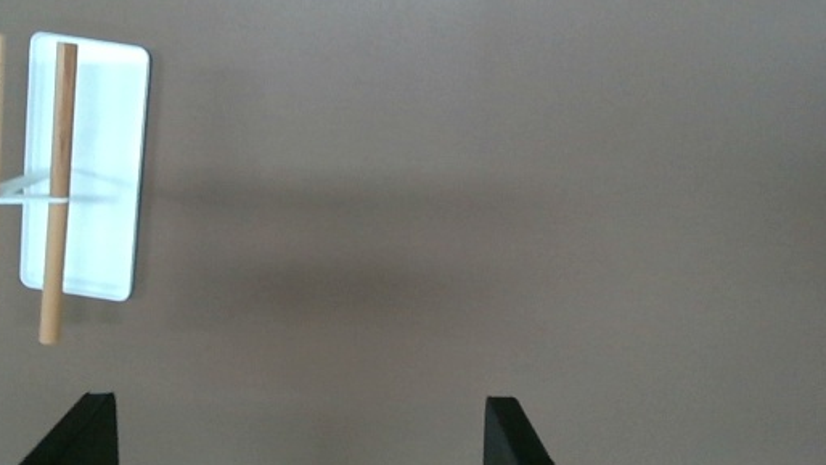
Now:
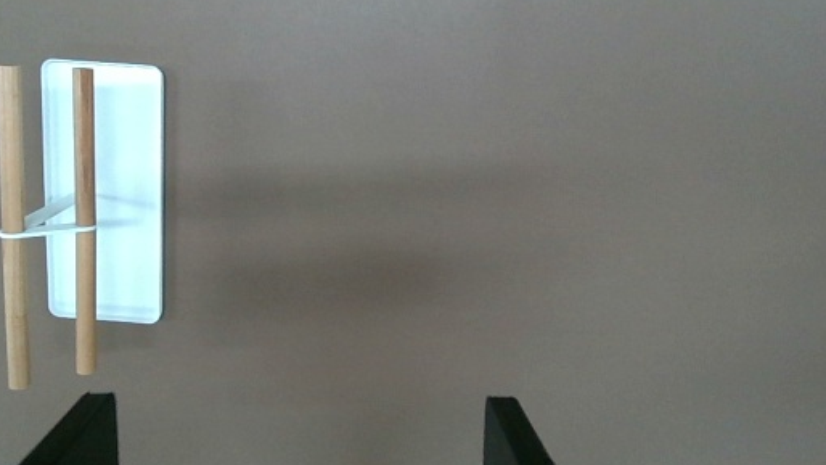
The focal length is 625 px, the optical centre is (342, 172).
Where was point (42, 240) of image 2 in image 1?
[16, 208]
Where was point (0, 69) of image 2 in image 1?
out of view
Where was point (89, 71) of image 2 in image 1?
[73, 47]
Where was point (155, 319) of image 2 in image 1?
[123, 297]
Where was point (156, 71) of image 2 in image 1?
[143, 53]
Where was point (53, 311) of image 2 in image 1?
[24, 281]
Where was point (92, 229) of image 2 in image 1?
[65, 201]
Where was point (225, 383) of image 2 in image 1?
[188, 366]
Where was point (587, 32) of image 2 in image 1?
[567, 48]
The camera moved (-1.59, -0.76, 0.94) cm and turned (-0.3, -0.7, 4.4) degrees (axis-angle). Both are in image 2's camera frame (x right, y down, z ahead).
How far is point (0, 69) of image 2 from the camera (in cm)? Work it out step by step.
Same point in image 1: out of view, so can't triangulate
Estimated depth ≈ 41.4 cm
